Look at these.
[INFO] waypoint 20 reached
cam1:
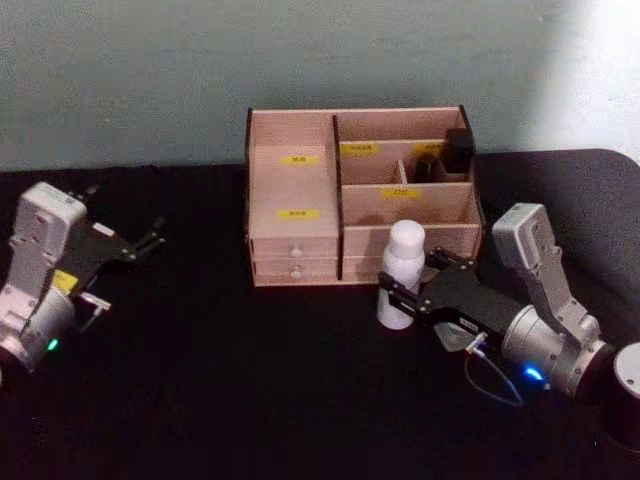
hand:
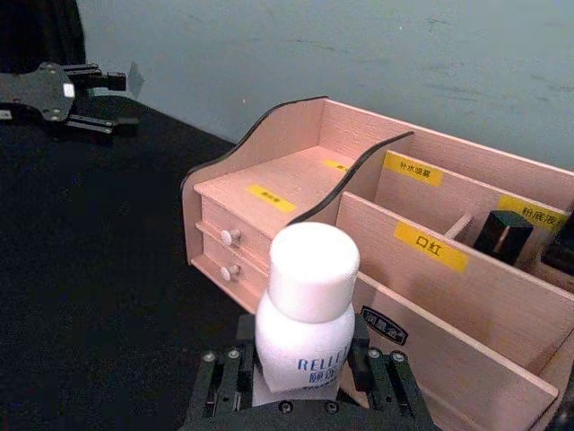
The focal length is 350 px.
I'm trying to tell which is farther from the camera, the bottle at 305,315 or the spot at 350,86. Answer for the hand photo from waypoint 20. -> the spot at 350,86
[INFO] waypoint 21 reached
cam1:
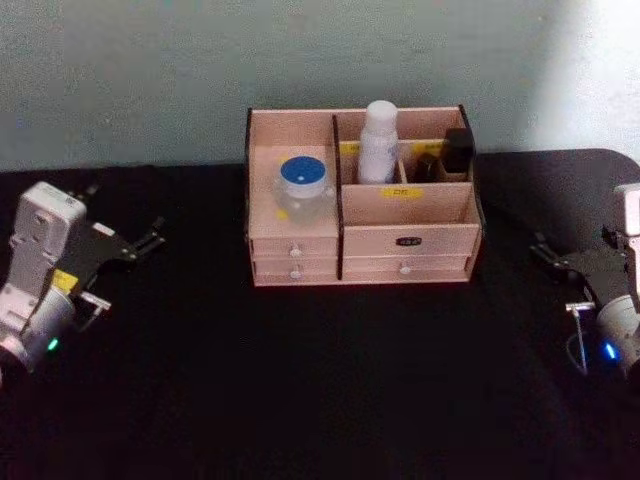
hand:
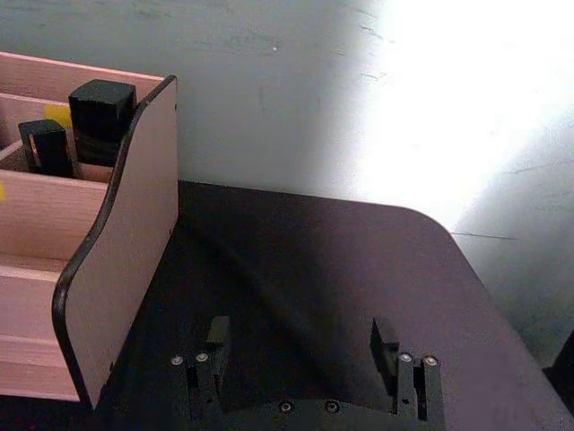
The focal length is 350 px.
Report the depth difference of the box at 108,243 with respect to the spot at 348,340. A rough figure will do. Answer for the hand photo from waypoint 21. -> approximately -8 centimeters
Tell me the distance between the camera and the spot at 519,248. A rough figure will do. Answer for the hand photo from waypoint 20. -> approximately 22 centimeters
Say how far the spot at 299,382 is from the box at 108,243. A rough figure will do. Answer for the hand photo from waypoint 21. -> approximately 15 centimeters
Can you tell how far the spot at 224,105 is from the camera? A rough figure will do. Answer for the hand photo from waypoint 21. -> approximately 38 centimeters
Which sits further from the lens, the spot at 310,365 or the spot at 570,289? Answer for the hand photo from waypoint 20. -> the spot at 570,289
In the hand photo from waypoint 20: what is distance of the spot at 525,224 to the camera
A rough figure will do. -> approximately 22 centimeters
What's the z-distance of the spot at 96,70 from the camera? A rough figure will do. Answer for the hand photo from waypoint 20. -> approximately 36 centimeters
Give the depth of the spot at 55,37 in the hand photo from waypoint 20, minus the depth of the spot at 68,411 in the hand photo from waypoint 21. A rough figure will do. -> 60 centimeters
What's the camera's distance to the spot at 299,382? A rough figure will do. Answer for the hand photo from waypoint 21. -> approximately 23 centimeters
